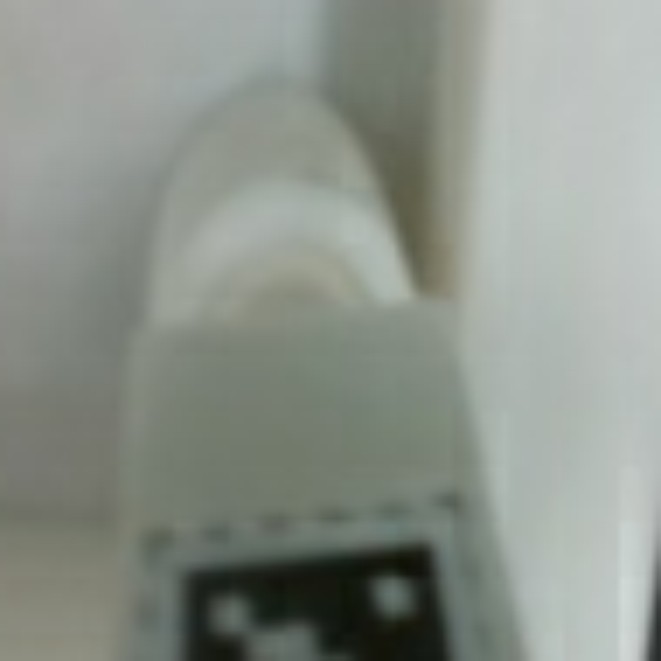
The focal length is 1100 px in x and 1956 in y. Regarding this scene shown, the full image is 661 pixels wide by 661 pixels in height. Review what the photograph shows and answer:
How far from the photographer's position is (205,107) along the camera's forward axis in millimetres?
139

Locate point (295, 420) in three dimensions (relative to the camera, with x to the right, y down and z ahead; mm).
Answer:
(-3, 5, 97)

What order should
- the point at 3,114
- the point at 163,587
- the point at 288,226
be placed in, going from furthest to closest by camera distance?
the point at 3,114 → the point at 288,226 → the point at 163,587

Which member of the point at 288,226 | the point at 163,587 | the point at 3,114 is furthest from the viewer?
the point at 3,114

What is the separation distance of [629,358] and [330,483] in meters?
0.048

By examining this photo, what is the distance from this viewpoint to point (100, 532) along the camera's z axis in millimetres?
146

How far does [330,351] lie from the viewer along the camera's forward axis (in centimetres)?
10.2

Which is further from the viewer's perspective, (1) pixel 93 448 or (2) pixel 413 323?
(1) pixel 93 448

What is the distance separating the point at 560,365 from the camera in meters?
0.124

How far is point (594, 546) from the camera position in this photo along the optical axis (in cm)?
12.9

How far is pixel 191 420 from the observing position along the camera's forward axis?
9.8 centimetres

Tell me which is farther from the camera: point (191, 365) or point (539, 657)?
point (539, 657)

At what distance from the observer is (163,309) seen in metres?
0.124

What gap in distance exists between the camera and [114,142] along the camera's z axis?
0.456ft

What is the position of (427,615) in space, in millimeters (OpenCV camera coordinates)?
(7, 12, 83)

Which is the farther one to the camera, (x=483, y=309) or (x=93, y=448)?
(x=93, y=448)

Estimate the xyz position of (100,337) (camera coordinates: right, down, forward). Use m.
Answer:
(-0.030, 0.001, 0.143)

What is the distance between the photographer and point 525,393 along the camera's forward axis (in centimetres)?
12.4

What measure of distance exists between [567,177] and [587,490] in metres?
0.022
